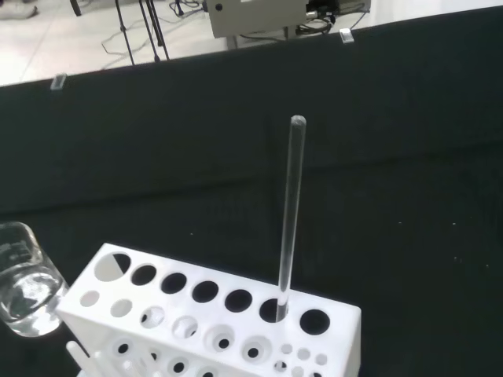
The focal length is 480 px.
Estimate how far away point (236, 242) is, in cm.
52.1
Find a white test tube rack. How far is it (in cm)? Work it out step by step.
Pixel: (236, 330)
Edges: (57, 310), (360, 310)
Span in the image = 360 - 57 = 303 px
Actual span ≈ 23.4 cm
Distance from the camera = focal length × actual span / span in the image = 480 × 23.4 / 303 = 37.1 cm
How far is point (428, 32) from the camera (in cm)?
78.7
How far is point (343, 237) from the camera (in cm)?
50.6
